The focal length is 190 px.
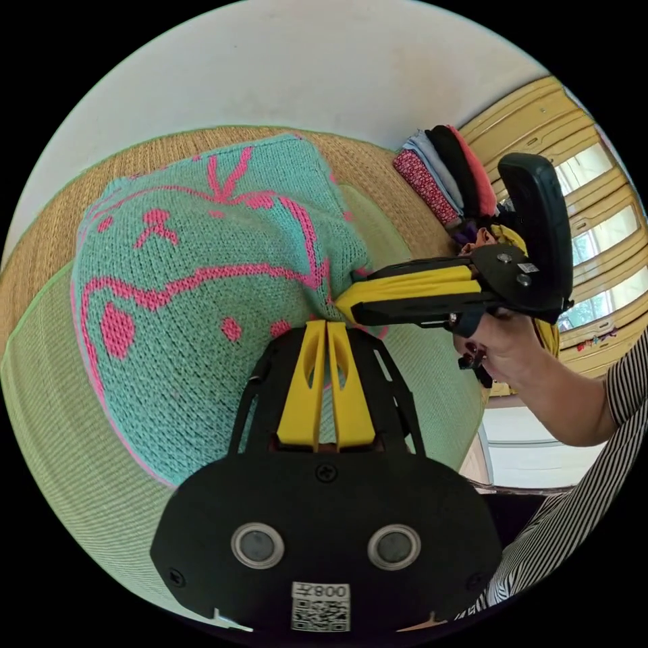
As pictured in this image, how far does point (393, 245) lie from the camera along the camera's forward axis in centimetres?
33.2

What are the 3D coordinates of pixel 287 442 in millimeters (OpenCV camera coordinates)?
(-14, 41, 62)

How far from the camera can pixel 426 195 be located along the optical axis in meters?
0.483

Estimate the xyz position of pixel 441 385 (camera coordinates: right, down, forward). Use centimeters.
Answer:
(20.5, 9.7, 29.4)

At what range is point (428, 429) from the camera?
254 millimetres

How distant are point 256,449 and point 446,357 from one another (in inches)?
14.41

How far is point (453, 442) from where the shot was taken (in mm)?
285

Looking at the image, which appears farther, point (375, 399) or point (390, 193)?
point (390, 193)

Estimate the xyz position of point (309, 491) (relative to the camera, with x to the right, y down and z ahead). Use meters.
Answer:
(-0.005, 0.045, 0.042)

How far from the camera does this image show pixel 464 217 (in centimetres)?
48.1

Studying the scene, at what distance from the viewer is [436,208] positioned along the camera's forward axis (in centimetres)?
49.2

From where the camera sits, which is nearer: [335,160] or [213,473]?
[213,473]

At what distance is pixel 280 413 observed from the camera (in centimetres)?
7.0

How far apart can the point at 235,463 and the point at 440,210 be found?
2.439 ft

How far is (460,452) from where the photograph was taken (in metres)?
0.291

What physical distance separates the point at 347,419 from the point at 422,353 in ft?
0.841

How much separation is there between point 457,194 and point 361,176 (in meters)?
0.366

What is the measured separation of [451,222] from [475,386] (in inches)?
20.23

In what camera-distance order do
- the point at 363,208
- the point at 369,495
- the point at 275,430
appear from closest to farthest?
the point at 369,495 < the point at 275,430 < the point at 363,208

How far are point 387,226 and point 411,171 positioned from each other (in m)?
0.374

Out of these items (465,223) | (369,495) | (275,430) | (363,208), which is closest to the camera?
(369,495)

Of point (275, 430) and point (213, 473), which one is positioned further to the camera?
point (275, 430)

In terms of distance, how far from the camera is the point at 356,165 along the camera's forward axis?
1.248 ft
